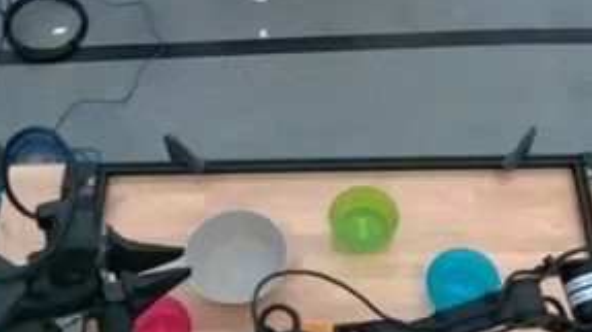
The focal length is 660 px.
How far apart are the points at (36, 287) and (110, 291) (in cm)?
6.3
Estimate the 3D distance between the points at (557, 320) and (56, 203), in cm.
51.6
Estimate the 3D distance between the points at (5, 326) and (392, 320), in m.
0.413
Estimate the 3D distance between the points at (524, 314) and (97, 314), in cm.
43.0
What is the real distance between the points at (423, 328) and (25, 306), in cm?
42.0
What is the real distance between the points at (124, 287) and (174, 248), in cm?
7.7
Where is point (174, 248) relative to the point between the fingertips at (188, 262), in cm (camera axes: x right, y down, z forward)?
-1.5, -1.5, 0.0
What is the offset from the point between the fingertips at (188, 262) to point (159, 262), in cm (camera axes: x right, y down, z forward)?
-3.1, 0.0, 0.5
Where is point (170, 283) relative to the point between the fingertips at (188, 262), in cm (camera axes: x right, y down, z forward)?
-1.3, 2.0, -2.4
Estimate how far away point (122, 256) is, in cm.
65.4
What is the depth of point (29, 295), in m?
0.587
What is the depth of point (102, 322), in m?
0.576
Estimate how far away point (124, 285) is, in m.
0.612
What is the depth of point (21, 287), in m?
0.585
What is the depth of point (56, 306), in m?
0.600
